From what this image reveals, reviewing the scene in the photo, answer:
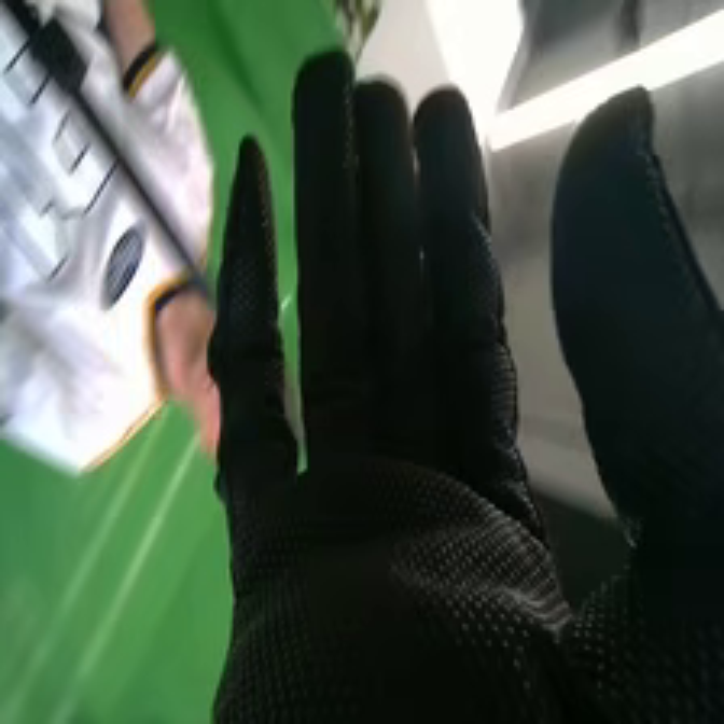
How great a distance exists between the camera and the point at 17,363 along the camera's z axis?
23.74 inches

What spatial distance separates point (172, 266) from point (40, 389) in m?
0.25

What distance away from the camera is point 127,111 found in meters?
0.65

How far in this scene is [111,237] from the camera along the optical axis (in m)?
0.63

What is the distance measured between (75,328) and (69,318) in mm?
13

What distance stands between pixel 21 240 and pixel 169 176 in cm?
23.2

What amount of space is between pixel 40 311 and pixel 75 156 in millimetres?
157

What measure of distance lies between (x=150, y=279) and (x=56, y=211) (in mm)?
146

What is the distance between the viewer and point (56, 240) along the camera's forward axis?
58.0 cm

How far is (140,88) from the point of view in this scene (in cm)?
65.8

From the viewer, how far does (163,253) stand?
0.69 metres

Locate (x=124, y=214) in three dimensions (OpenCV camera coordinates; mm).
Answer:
(-421, -142, 633)

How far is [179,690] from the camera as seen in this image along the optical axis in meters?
1.20

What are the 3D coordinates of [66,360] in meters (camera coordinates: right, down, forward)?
(-0.528, 0.001, 0.638)

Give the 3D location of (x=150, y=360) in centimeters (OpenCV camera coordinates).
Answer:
(-42.6, 0.1, 71.9)

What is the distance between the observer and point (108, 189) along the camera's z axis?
2.003 ft

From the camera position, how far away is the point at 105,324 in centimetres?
65.2
